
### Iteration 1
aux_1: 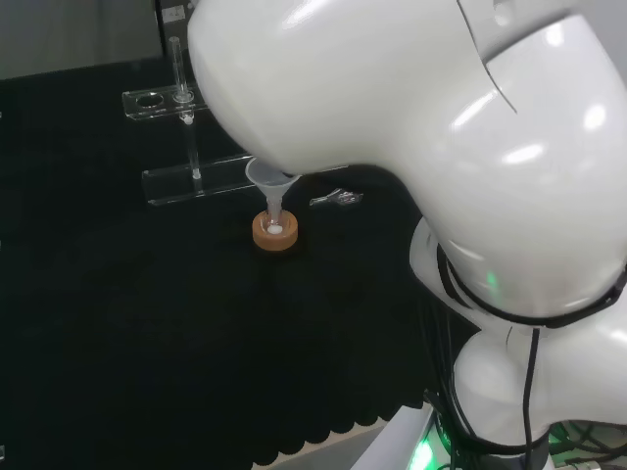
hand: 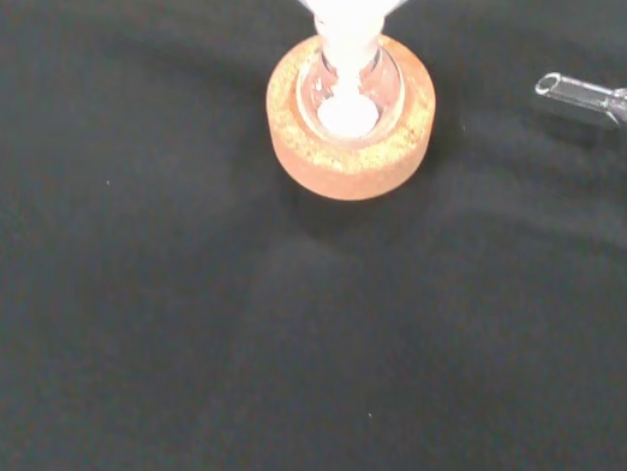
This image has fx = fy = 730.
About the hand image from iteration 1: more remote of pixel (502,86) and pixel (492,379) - Pixel (502,86).
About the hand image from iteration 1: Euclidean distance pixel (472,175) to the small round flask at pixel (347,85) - 7.9 cm.

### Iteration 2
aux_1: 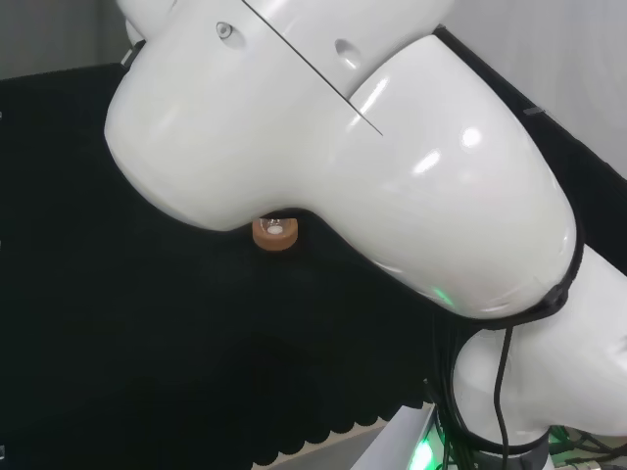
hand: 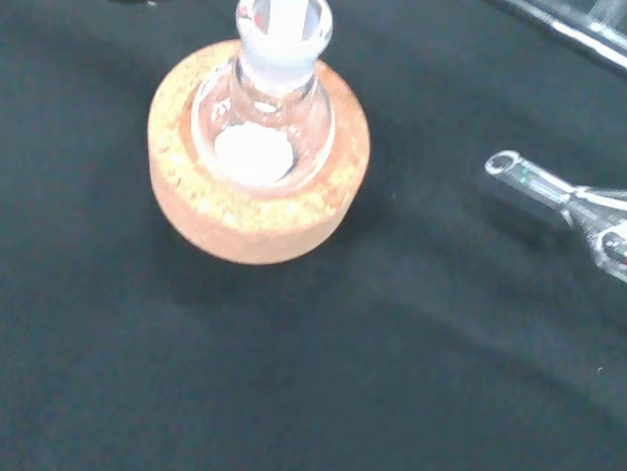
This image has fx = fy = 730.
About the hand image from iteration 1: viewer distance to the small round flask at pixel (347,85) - 32.4 cm.
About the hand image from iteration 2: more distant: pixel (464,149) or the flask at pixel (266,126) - Pixel (464,149).
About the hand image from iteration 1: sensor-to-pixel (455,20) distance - 39.4 cm.
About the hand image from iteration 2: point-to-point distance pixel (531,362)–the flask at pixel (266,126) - 13.5 cm.
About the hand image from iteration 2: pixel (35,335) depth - 24.8 cm.
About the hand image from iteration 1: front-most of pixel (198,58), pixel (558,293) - Pixel (558,293).
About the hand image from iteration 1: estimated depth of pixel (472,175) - 35.6 cm.
